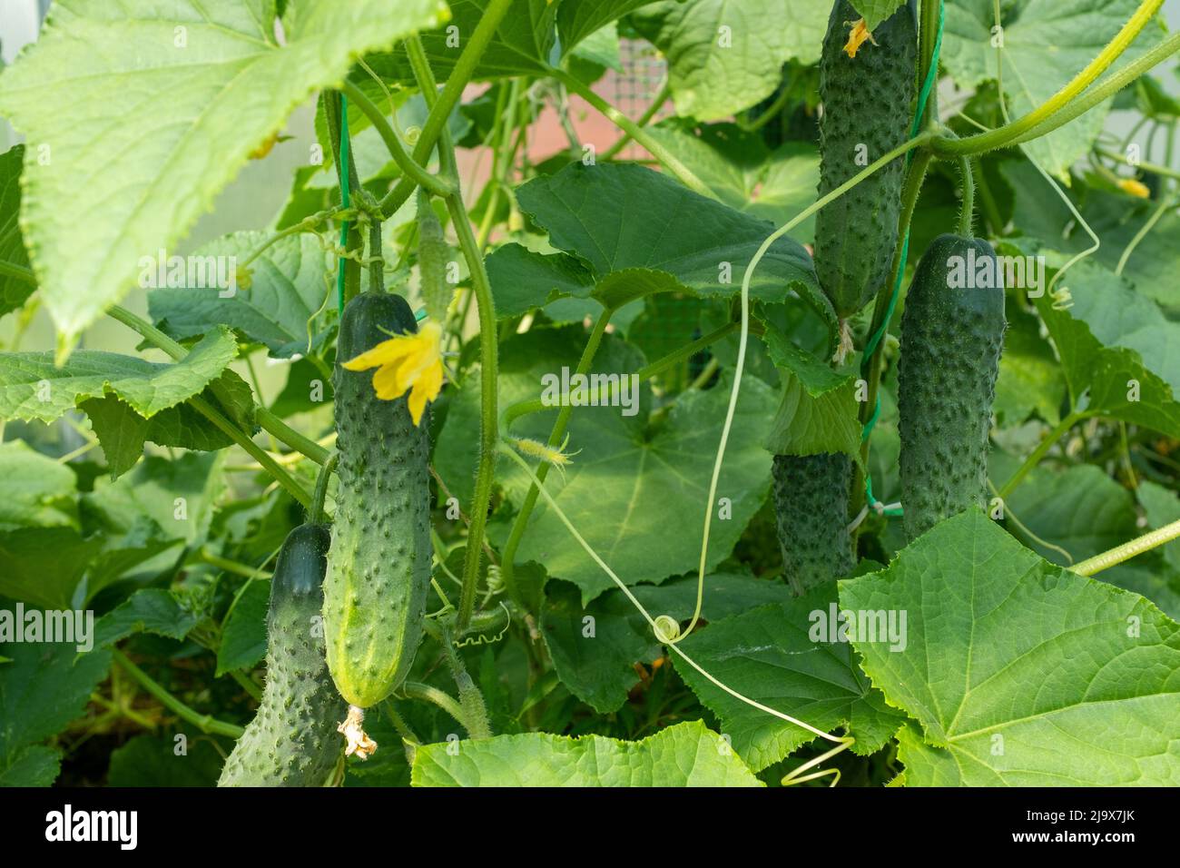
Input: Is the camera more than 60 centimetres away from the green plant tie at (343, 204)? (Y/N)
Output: N
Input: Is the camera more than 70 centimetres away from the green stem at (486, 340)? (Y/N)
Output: N
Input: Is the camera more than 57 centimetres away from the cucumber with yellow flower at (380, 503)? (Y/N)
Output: N
